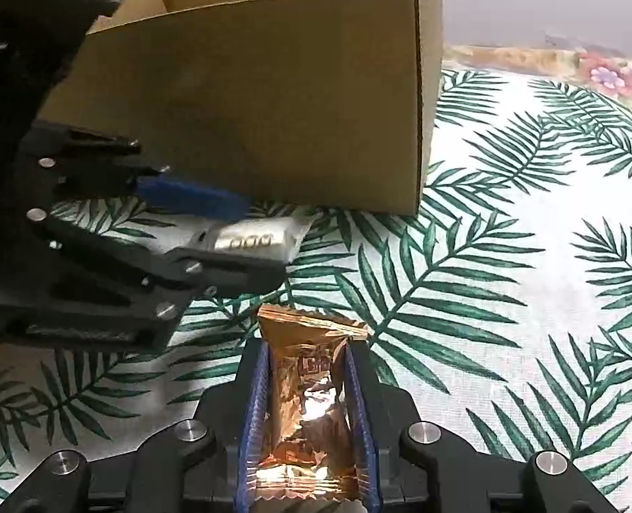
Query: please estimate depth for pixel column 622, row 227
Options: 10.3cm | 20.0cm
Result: 20.0cm
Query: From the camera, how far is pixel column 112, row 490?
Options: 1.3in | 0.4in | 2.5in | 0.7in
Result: 2.5in
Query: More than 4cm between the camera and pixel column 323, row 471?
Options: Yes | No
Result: Yes
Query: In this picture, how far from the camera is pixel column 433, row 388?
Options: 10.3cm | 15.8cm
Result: 15.8cm
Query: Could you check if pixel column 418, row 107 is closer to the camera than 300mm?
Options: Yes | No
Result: Yes
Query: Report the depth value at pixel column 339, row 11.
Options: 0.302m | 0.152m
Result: 0.152m
